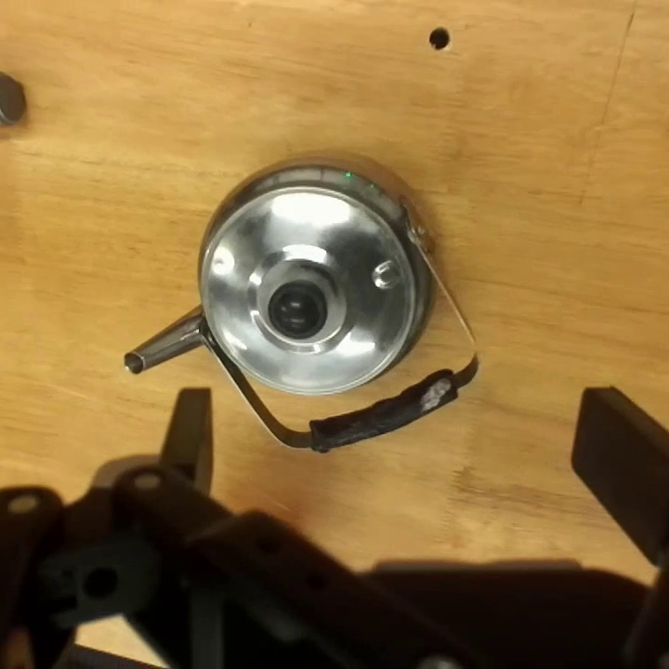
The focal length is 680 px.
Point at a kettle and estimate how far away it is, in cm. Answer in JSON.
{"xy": [318, 268], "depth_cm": 28.9}
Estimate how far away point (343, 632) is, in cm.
7.3
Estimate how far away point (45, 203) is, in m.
0.40
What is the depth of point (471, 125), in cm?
33.2
